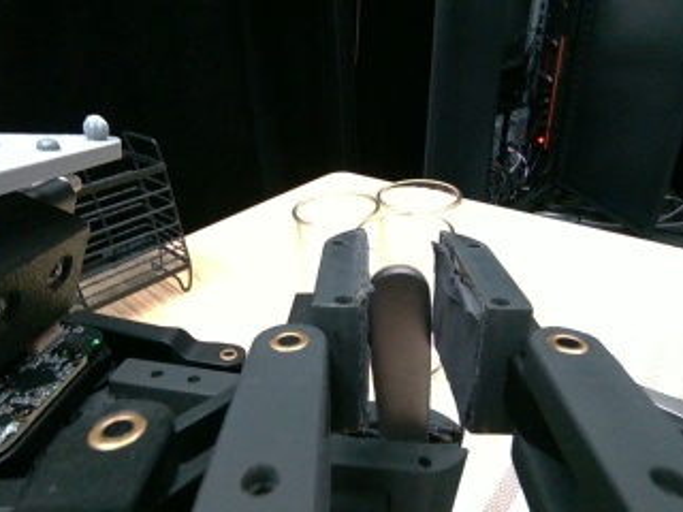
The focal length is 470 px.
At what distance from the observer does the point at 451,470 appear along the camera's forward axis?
10.6 cm

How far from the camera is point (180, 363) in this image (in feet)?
0.451

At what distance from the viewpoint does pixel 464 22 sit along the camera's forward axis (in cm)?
139.9

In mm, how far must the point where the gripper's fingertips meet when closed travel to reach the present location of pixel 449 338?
24

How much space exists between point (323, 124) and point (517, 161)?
0.795 meters

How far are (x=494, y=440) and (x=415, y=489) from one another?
0.196 m

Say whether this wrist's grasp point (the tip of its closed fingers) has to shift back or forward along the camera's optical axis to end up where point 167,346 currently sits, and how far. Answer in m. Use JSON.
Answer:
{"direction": "forward", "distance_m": 0.026}

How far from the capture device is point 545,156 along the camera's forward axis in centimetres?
190.6

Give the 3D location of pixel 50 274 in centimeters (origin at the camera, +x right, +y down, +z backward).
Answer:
(-7.4, 0.5, -12.1)

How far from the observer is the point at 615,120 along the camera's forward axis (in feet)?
5.149

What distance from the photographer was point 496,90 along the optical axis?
1434 millimetres

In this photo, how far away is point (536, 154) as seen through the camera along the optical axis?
188.1 cm

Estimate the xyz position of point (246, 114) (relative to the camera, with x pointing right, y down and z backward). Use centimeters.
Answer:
(-28.4, -42.8, -141.0)

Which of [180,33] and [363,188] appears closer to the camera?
[363,188]

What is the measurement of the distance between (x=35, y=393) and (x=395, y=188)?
289 mm

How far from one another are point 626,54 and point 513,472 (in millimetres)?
1684

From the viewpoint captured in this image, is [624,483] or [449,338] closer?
[624,483]

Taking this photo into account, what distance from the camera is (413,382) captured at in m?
0.102

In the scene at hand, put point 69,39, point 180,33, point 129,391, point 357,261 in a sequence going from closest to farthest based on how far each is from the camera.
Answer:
point 357,261 → point 129,391 → point 69,39 → point 180,33

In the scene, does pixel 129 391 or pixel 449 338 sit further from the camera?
pixel 129 391

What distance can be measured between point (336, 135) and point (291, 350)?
5.017 ft

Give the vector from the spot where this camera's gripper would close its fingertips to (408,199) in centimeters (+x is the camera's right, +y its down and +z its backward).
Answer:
(4.0, -5.2, -25.7)

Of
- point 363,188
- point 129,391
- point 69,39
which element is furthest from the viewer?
point 69,39

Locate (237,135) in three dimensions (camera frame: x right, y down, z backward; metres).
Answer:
(-0.310, -0.364, -1.413)

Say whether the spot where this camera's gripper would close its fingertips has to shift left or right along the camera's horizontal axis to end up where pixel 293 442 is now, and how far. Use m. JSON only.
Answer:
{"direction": "left", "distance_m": 0.020}

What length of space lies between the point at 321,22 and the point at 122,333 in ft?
4.753

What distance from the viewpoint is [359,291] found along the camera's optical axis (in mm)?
81
